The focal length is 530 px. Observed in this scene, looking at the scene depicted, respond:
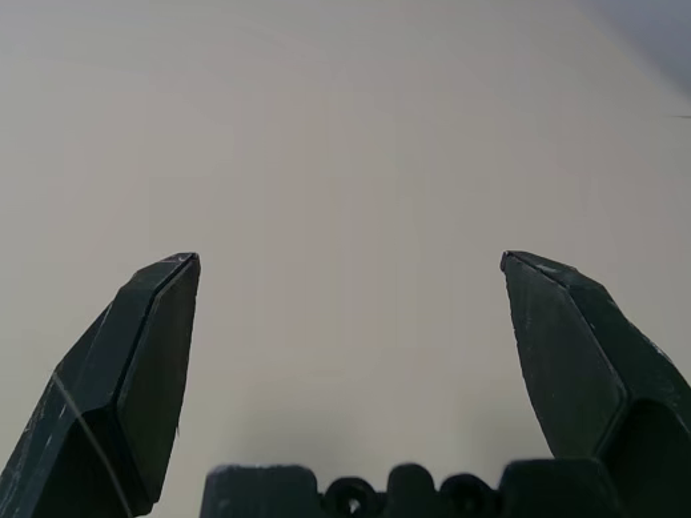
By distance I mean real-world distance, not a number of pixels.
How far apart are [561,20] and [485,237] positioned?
0.46m

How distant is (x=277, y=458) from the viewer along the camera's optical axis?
177mm

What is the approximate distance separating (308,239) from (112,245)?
3.77 inches

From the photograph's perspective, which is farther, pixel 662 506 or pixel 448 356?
pixel 448 356

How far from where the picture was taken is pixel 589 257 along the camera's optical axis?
0.900 feet

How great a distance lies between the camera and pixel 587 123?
0.40m

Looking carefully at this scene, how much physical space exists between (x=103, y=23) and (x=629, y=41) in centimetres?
54.6

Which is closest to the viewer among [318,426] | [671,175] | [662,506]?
[662,506]

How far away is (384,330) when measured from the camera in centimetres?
22.3

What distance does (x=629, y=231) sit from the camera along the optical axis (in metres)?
0.30

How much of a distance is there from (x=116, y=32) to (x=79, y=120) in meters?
0.18

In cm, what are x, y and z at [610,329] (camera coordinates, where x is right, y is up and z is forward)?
(4.3, -1.1, 8.8)

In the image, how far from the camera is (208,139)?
0.33 meters

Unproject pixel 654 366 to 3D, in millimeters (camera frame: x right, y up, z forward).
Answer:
(46, -16, 81)

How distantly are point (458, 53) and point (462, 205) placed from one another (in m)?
0.26

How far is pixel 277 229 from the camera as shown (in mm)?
267

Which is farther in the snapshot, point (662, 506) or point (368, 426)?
point (368, 426)

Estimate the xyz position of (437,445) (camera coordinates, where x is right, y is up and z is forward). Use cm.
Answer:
(3.2, -6.5, 18.6)

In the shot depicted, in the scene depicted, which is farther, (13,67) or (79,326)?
(13,67)

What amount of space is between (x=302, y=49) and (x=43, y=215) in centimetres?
29.3

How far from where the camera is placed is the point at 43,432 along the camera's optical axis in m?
0.07

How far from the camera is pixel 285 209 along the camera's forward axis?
11.07 inches

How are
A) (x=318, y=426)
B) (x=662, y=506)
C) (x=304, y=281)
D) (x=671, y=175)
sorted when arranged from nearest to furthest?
(x=662, y=506)
(x=318, y=426)
(x=304, y=281)
(x=671, y=175)
